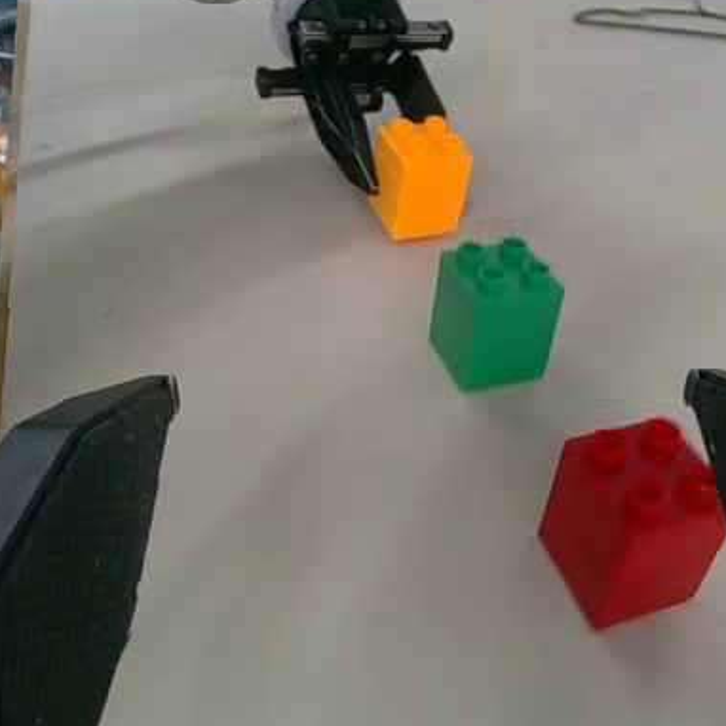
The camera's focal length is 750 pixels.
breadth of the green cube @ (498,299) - 44 mm
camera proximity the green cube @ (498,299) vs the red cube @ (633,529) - The red cube
